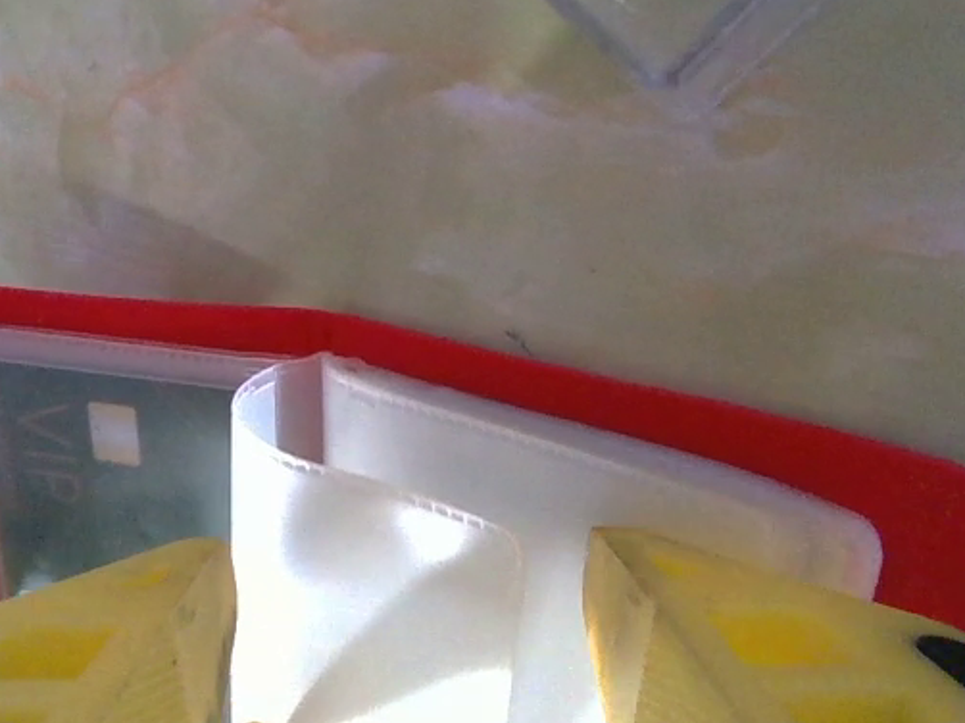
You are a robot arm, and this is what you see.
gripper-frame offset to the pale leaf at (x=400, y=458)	left 0.0 inches, up 0.2 inches, forward 0.7 inches
